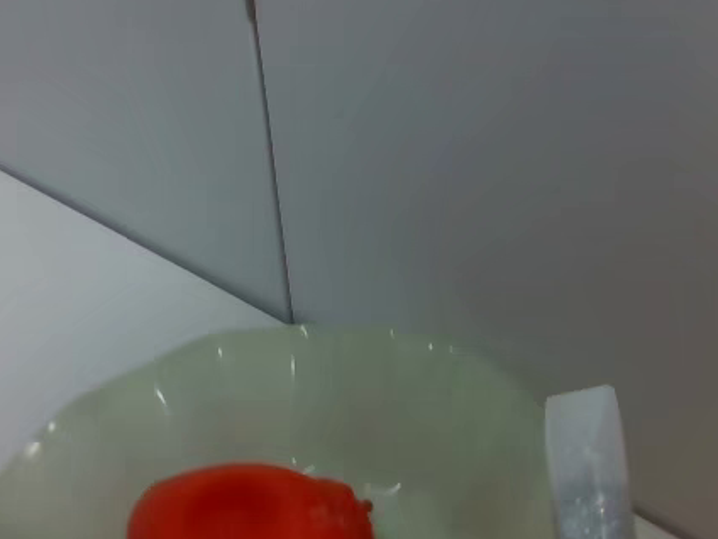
1. Based on this photo, what's the distance between the fruit plate at (446, 411) and the point at (102, 488)?
5 inches.
2. How far away from the viewer does the fruit plate at (446, 411) sit?
16 inches.
3. What's the camera's distance to the point at (408, 422)?
16 inches.
